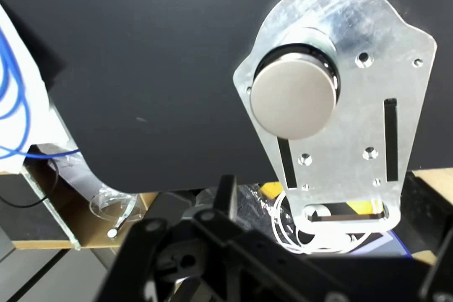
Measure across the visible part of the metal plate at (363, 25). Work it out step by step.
Real size ≈ 18.7 cm
Edge pixels: (238, 92), (415, 130)
Apparent size = √((415 - 238)² + (130 - 92)²) = 181 px
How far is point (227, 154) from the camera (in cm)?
39.0
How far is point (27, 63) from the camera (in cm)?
36.6
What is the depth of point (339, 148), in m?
0.337
